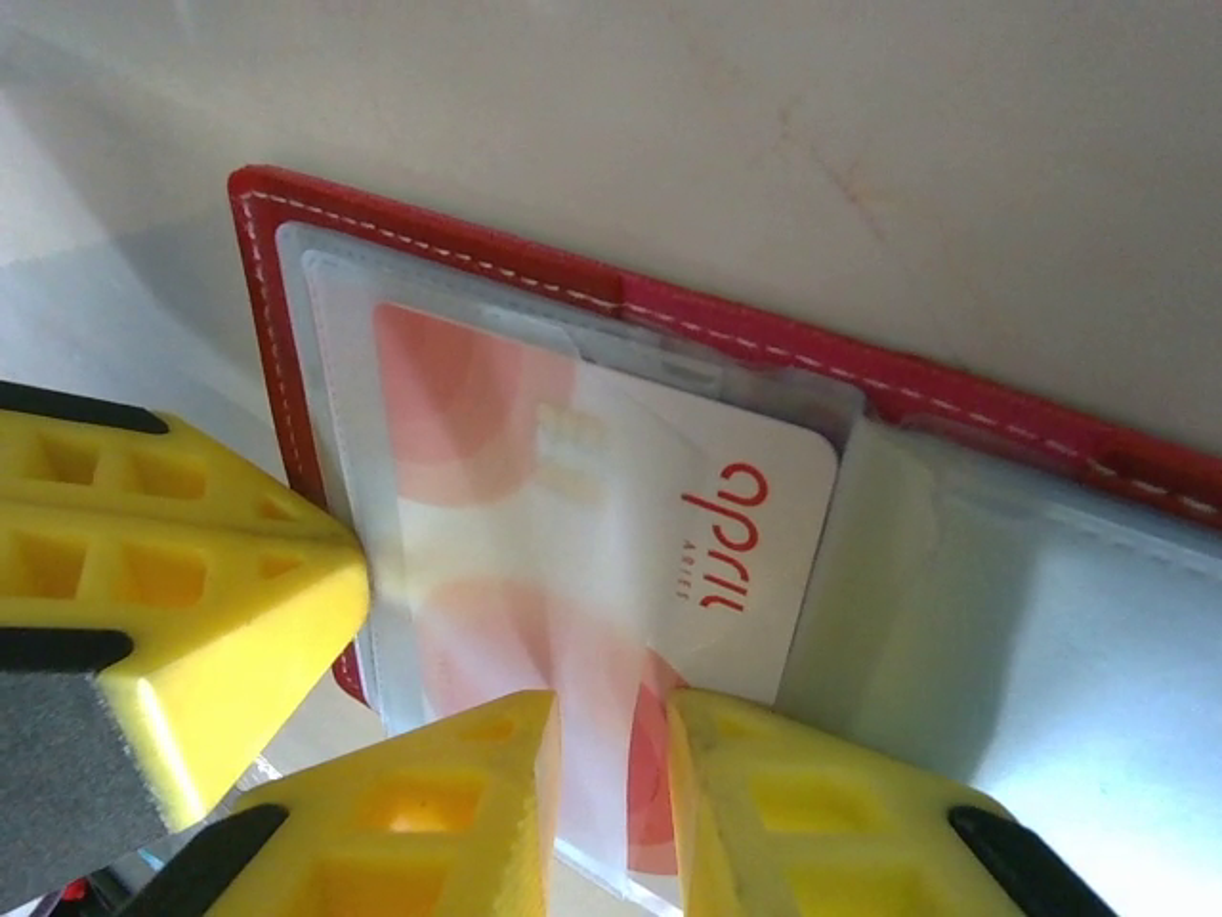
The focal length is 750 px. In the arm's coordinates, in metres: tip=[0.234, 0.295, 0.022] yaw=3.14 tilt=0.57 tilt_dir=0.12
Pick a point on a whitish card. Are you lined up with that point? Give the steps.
Whitish card: at (745, 554)
Spot straight below the gripper: (630, 711)
Error right in the image ≈ 0.012 m
Error up in the image ≈ 0.029 m
Image right, in the arm's axes = (cos(yaw), sin(yaw)) = (cos(3.14), sin(3.14)) = (-1.000, 0.002)
Image up, in the arm's axes = (-sin(yaw), cos(yaw)) = (-0.002, -1.000)
Move = error right × image right + error up × image up = 0.012 × (-1.000, 0.002) + 0.029 × (-0.002, -1.000) = (-0.012, -0.029) m
Goal = tip + move = (0.234, 0.295) + (-0.012, -0.029) = (0.222, 0.266) m
Distance to move = √((-0.012)² + (-0.029)²) = 0.031 m
Lined up (within 0.02 m)? 0.031 ≥ 0.02, so no
